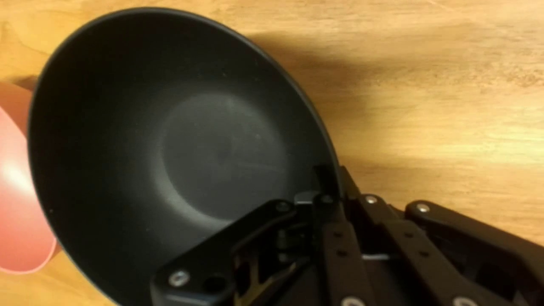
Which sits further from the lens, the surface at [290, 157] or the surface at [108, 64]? The surface at [290, 157]
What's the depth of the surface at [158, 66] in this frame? 168 millimeters
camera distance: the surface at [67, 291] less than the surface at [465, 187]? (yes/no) No
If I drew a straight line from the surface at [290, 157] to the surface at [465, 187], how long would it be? 111 millimeters
